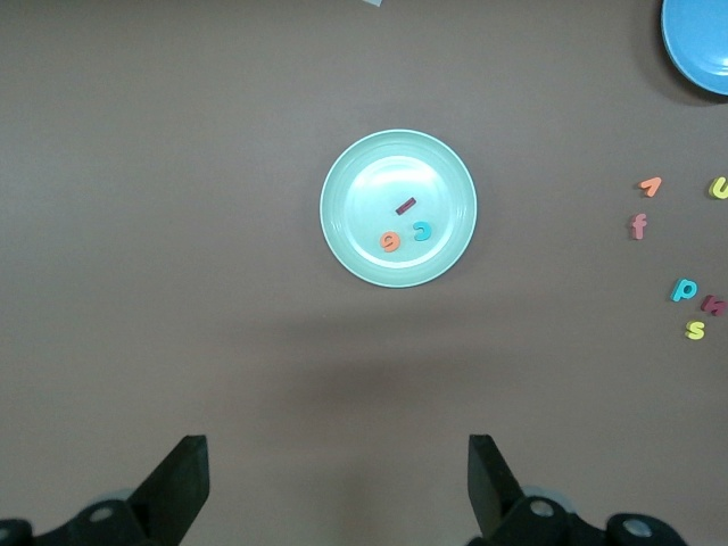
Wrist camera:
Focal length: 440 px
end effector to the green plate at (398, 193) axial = 0.419m
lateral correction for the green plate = Right
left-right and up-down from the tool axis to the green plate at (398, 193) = 0.050m to the right and 0.135m up
